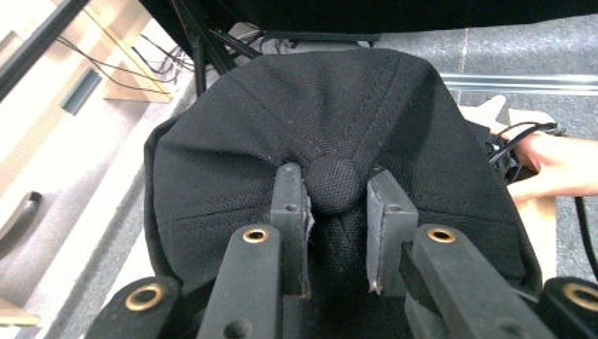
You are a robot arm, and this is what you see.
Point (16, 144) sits 113 cm from the camera.
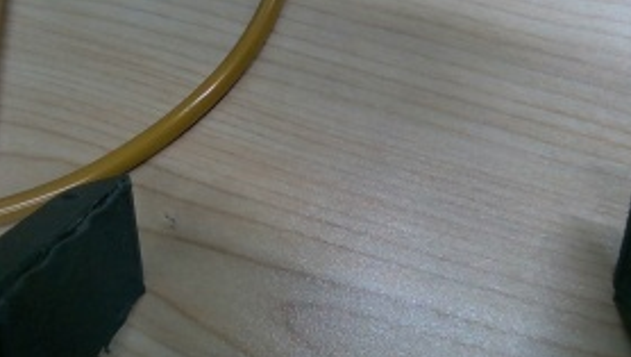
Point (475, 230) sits 11 cm from the camera.
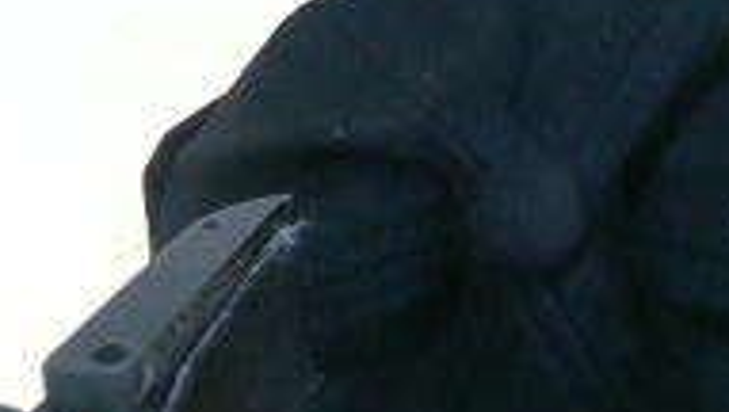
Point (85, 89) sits 27 cm from the camera.
